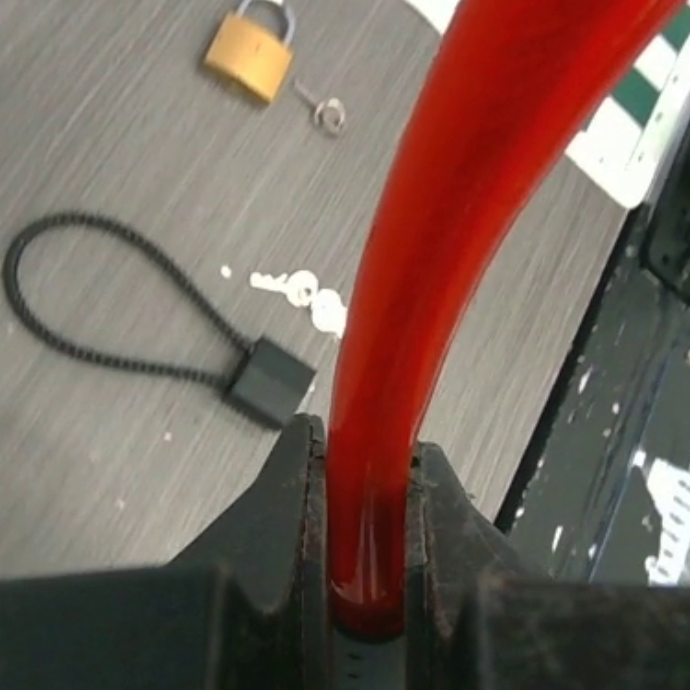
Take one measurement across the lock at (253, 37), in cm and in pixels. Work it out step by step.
True span ≈ 3.7 cm
Edge pixels: (222, 20), (292, 58)
Span in pixels = √((292 - 222)² + (58 - 20)²) = 80 px
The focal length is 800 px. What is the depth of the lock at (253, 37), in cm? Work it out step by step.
Depth = focal length × true span / span in pixels = 800 × 3.7 / 80 = 37.0 cm
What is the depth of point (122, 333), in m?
0.348
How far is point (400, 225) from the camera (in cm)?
7.4
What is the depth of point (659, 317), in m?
0.509
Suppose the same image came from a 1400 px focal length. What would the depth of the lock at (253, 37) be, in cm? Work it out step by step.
Depth = focal length × true span / span in pixels = 1400 × 3.7 / 80 = 64.8 cm
